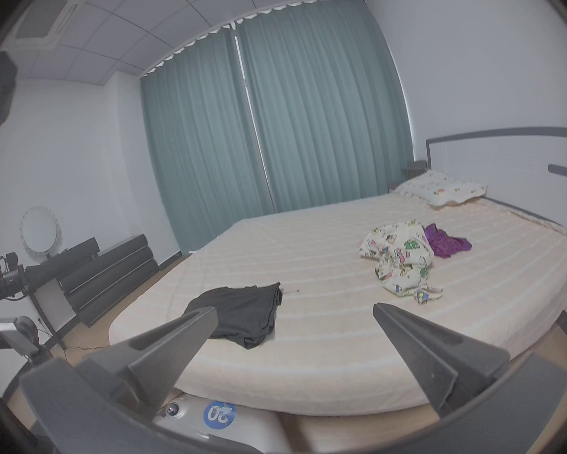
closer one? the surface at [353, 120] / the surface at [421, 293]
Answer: surface at [421, 293]
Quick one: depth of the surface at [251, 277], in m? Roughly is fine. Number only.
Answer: 0.7
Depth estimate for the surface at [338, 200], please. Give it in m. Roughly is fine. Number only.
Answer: 1.9
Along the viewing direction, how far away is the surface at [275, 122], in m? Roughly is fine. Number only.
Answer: 1.7
